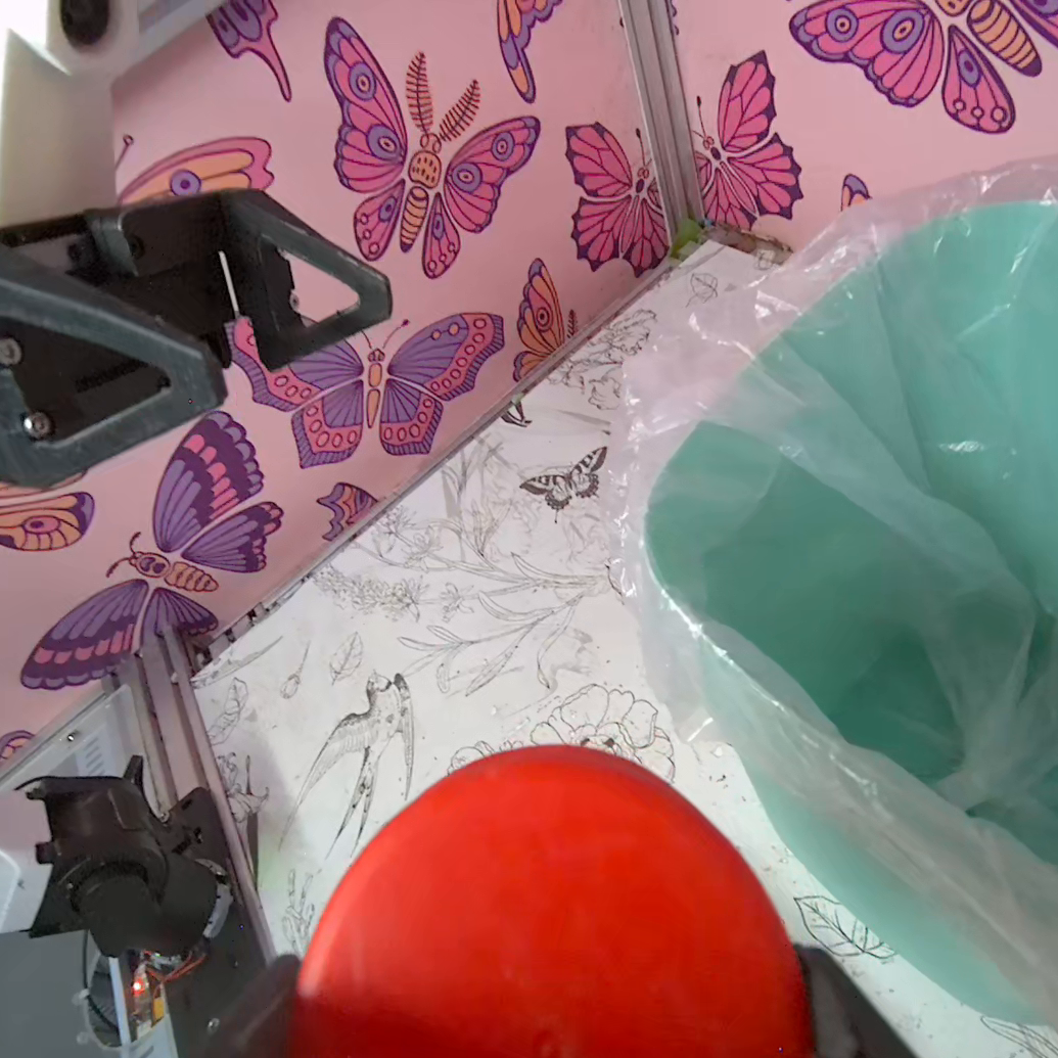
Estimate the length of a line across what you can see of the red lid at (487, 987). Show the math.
Physical span ≈ 6.1 cm
Edge pixels: (299, 987), (802, 987)
Span in the image = 802 - 299 = 503 px
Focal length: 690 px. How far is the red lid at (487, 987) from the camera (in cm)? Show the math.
Distance = focal length · physical span / span in the image = 690 · 6.1 / 503 = 8.4 cm
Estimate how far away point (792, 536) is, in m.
0.290
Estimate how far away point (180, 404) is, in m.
0.201
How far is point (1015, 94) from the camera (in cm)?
47.4
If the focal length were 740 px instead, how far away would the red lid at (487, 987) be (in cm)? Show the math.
Distance = focal length · physical span / span in the image = 740 · 6.1 / 503 = 9.0 cm
